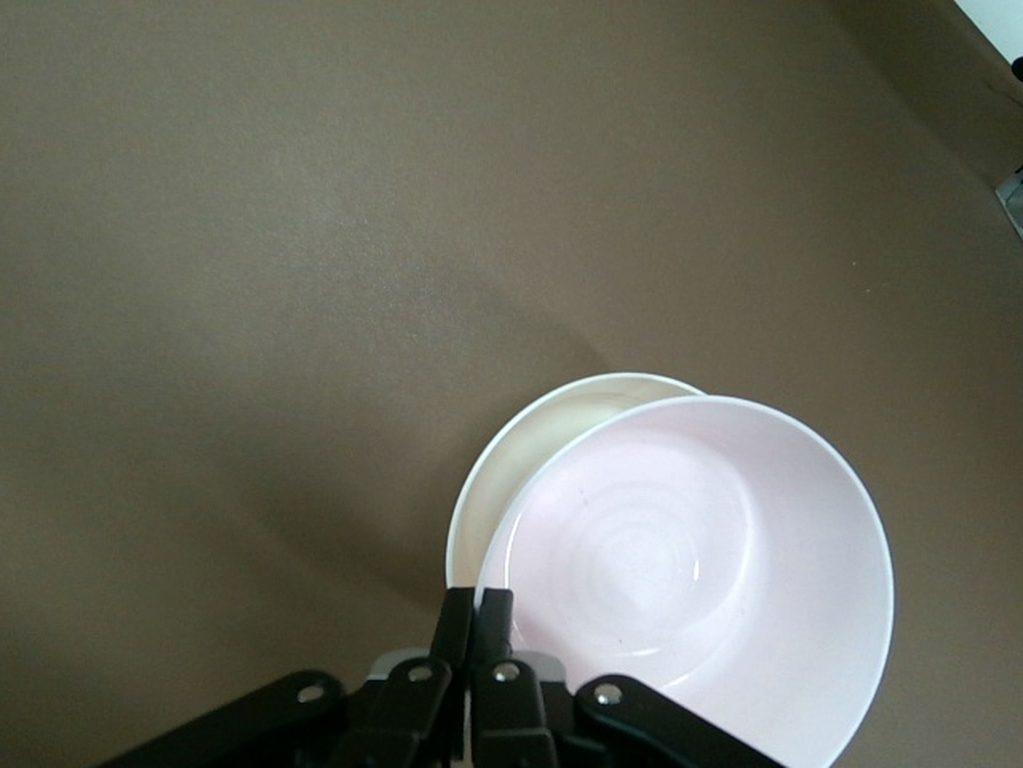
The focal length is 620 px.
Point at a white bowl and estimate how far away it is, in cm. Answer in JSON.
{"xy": [515, 436], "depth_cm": 23.1}
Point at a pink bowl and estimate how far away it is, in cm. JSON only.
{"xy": [688, 560], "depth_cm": 20.4}
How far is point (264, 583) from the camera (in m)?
0.216
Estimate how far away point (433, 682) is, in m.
0.115
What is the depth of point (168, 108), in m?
0.204
